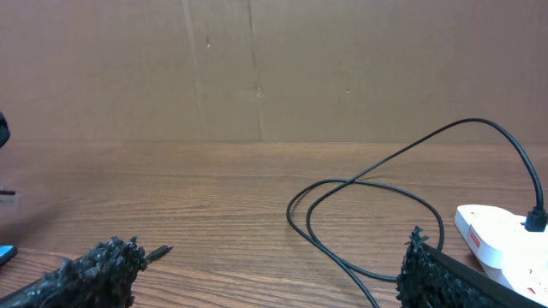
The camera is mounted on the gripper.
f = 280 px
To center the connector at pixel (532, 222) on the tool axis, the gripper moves 24.3 centimeters right and 9.5 centimeters down.
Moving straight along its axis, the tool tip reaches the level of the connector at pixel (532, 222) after 13.7 centimeters.
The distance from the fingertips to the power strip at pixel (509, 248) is 27.7 centimeters.
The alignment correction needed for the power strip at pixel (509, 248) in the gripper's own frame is 21.9 centimeters right and 11.5 centimeters down.
